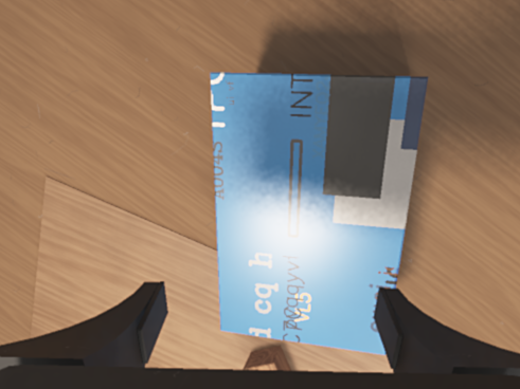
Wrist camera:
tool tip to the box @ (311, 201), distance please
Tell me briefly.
7.7 centimetres from the fingertips.
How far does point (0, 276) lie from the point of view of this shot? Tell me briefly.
About 38.0 centimetres from the camera.
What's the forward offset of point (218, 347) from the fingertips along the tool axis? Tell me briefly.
About 15.2 centimetres.
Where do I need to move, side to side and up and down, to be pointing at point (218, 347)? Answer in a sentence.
Correction is 5.2 centimetres to the left and 16.0 centimetres down.
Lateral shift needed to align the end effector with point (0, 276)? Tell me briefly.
Something like 26.5 centimetres to the left.
